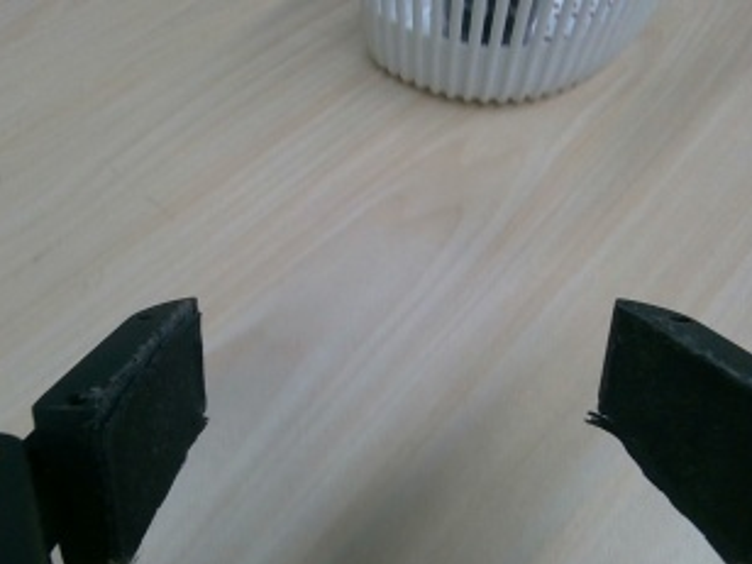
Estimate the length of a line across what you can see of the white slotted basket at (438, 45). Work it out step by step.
Physical size: about 10.5 cm
Edges: (372, 51), (618, 51)
Apparent size = 618 - 372 = 246 px
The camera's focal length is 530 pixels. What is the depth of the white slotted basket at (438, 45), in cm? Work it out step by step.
Depth = focal length * physical size / apparent size = 530 * 10.5 / 246 = 22.6 cm
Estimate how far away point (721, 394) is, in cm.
7.2
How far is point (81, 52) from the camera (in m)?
0.270
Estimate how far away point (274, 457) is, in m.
0.162
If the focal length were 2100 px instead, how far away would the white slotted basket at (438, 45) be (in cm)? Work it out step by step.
Depth = focal length * physical size / apparent size = 2100 * 10.5 / 246 = 89.6 cm
